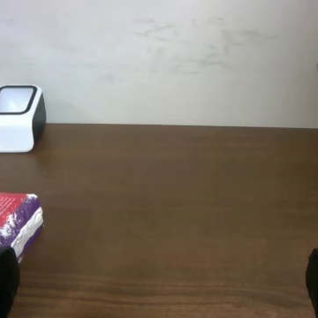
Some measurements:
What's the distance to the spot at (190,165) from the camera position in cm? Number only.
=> 48.7
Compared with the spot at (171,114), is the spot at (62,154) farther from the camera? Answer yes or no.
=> no
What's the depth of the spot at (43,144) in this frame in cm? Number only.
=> 54.3
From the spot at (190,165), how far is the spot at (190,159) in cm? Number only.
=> 2.1
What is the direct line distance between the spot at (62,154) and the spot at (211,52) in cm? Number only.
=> 34.6
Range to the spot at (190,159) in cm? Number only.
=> 50.5
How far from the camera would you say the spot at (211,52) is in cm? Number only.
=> 56.4
